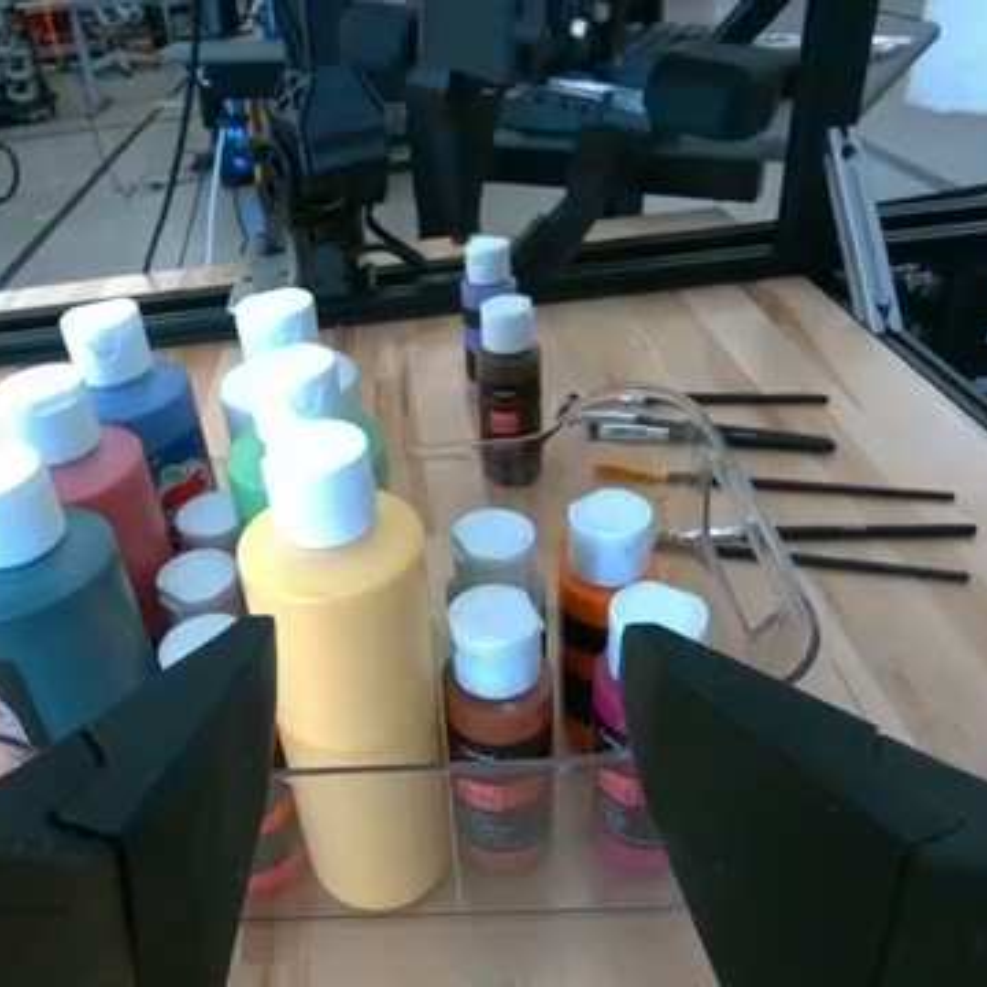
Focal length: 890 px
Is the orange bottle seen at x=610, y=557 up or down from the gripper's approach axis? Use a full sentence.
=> For pointing at the orange bottle seen at x=610, y=557, the required vertical shift in the end effector's frame is down.
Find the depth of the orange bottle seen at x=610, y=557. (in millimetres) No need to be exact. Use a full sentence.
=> From the lens, the orange bottle seen at x=610, y=557 is about 279 mm away.
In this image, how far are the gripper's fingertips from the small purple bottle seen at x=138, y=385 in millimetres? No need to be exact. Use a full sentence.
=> The small purple bottle seen at x=138, y=385 is located 232 mm from the end effector's fingertips.
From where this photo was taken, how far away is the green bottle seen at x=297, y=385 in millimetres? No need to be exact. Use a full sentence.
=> The photo places the green bottle seen at x=297, y=385 at a depth of 252 mm.
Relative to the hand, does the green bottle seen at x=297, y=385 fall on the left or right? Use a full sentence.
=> Relative to the end effector, the green bottle seen at x=297, y=385 falls on the left.
